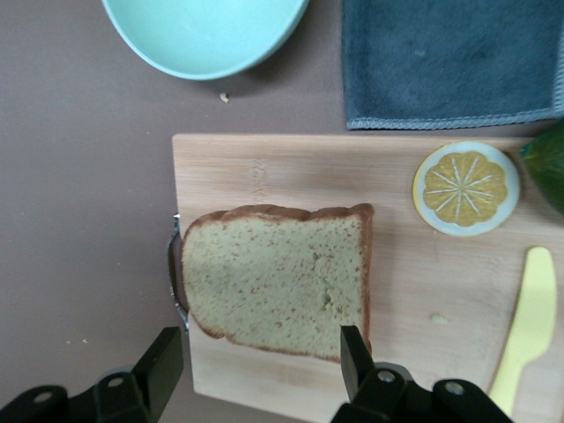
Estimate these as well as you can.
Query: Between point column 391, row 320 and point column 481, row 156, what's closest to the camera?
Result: point column 481, row 156
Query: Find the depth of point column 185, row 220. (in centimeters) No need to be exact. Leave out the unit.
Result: 27
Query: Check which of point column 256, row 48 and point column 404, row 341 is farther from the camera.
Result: point column 404, row 341
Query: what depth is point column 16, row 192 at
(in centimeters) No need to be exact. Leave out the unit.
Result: 34
